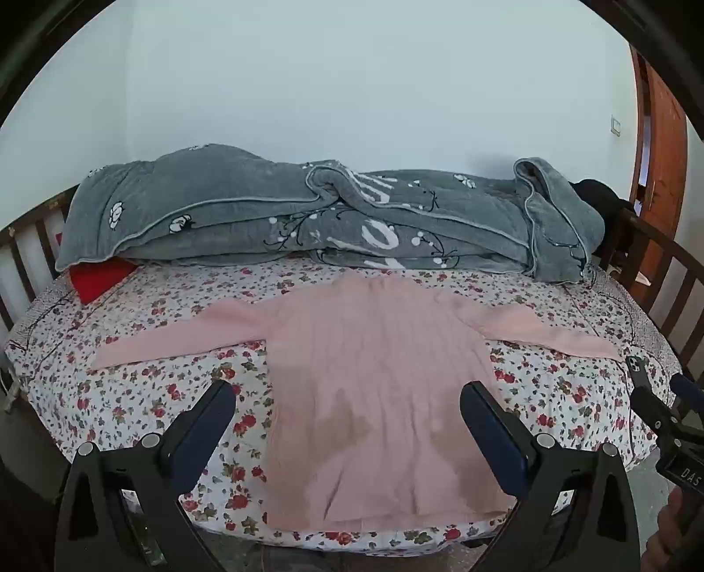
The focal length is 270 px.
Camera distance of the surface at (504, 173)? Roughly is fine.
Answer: Approximately 0.83 m
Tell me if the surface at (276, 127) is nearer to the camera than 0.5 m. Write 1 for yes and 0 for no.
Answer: 0
